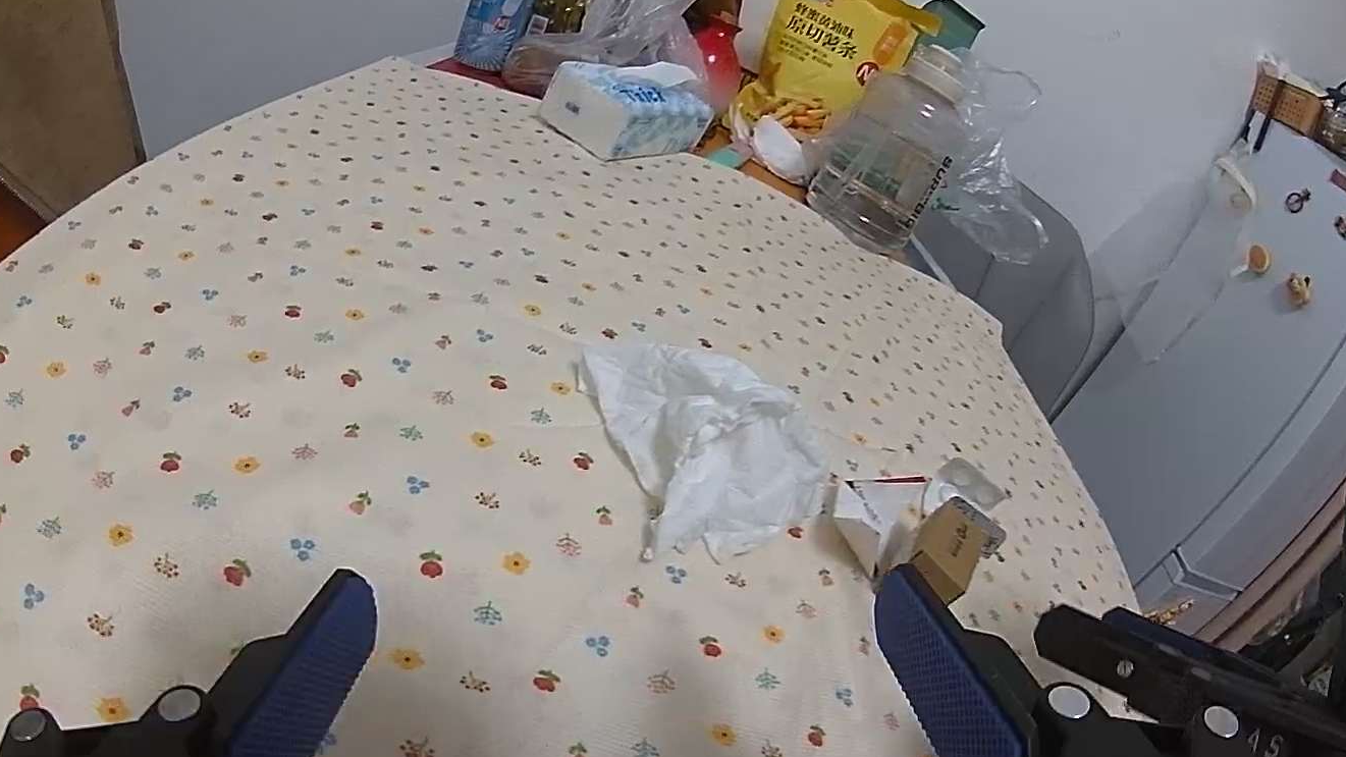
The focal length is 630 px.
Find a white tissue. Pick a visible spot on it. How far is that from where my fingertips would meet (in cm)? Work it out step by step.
Where the fingertips would meet: at (620, 561), depth ≈ 13.1 cm
White tissue: at (727, 449), depth ≈ 21.4 cm
Ahead = object depth − fingertip depth = 21.4 − 13.1 = 8.3 cm
Right of the fingertips ≈ 3.6 cm
Down from the fingertips ≈ -1.7 cm
Straight-line distance = √(ahead² + right² + down²) = √(8.3² + 3.6² + (-1.7)²) = 9.2 cm
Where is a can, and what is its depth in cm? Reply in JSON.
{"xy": [500, 4], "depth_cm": 53.5}
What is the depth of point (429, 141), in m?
0.395
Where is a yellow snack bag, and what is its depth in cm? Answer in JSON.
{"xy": [840, 26], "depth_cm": 67.2}
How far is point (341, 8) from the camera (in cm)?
87.2
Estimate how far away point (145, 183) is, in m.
0.235
